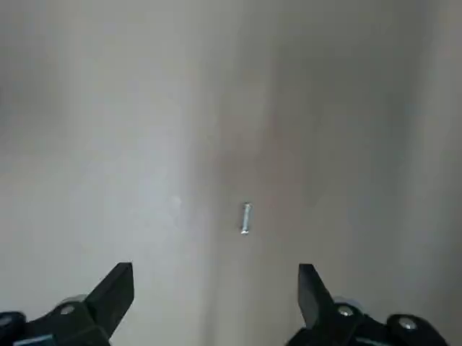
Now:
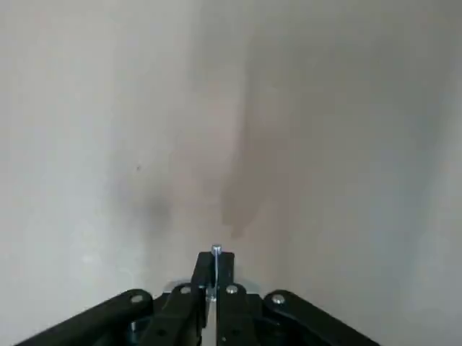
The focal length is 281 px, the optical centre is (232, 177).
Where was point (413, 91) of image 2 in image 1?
[396, 71]
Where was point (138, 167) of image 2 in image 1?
[207, 133]
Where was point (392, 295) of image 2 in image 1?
[389, 221]
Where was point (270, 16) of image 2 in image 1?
[293, 25]
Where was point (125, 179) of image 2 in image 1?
[198, 142]
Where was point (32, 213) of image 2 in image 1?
[135, 169]
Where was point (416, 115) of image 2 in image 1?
[399, 88]
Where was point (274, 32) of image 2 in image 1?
[297, 35]
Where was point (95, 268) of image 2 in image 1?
[177, 206]
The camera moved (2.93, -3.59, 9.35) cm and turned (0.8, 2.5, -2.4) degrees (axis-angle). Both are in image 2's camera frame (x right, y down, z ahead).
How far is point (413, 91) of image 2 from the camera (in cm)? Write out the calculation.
In image 1: (396, 71)
Lens distortion: small
Corrected for the turn = (396, 71) rotated by (-0.8, -2.5, 2.4) degrees = (383, 84)
Disparity in x = 383 - 413 = -30 px
Pixels from centre = 383 - 232 = 151 px
Depth = (focal length · move right - pixels from centre · move ahead) / disparity = (281 · 2.93 - 151 · 9.35) / (-30) = (823.33 - 1411.85) / (-30) = -588.52 / (-30) = 19.6 cm
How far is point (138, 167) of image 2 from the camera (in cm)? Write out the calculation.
In image 1: (207, 133)
Lens distortion: small
Corrected for the turn = (207, 133) rotated by (-0.8, -2.5, 2.4) degrees = (196, 136)
Disparity in x = 196 - 138 = 58 px
Pixels from centre = 196 - 232 = -36 px
Depth = (focal length · move right - pixels from centre · move ahead) / disparity = (281 · 2.93 - (-36) · 9.35) / 58 = (823.33 - (-336.6)) / 58 = 1159.93 / 58 = 20.0 cm
